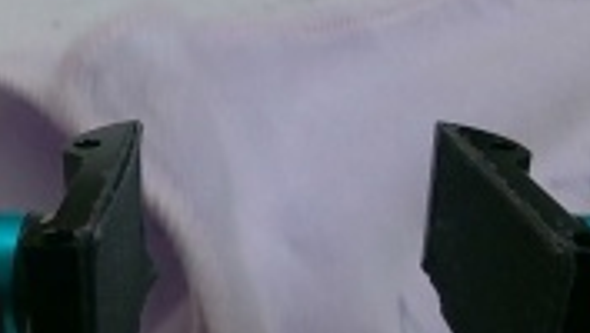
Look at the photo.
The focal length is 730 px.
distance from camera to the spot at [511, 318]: 0.08 meters
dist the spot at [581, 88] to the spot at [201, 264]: 0.17 meters
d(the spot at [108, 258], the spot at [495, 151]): 0.05 meters
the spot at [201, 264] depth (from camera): 0.10 meters
